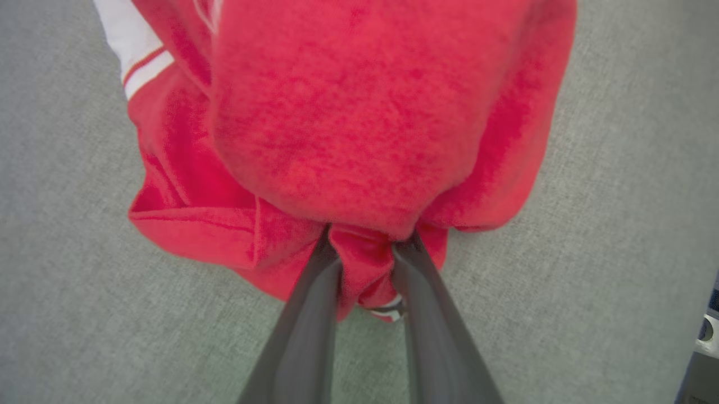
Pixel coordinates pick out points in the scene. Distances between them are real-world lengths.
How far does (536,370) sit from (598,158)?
9.5 cm

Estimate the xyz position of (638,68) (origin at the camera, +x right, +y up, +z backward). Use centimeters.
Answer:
(13.9, 6.2, -12.9)

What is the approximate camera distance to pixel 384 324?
0.106 metres

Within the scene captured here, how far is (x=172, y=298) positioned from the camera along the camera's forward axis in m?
0.109

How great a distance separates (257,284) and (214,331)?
2.8 centimetres

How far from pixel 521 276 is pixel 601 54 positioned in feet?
0.382

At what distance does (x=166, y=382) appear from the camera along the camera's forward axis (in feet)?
0.337

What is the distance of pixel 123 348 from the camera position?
0.347ft

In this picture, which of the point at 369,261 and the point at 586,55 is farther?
the point at 586,55

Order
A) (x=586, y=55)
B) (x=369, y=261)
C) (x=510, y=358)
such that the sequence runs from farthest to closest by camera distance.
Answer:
1. (x=586, y=55)
2. (x=510, y=358)
3. (x=369, y=261)

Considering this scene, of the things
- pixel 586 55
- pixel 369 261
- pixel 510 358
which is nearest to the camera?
pixel 369 261

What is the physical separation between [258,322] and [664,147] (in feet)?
0.654

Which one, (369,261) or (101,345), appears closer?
(369,261)

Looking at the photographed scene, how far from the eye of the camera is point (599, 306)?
0.362 feet

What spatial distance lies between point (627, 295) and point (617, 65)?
0.356ft

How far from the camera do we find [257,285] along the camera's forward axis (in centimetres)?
10.3

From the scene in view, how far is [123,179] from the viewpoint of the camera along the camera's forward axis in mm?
120

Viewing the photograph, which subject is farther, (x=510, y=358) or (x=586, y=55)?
(x=586, y=55)

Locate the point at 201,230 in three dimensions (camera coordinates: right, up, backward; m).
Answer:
(-0.055, -0.013, -0.095)

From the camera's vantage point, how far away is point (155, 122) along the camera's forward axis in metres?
0.100

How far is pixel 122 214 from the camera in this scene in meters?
0.117

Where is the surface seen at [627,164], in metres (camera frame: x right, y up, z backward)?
(0.123, 0.013, -0.120)

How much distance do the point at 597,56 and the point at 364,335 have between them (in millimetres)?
169
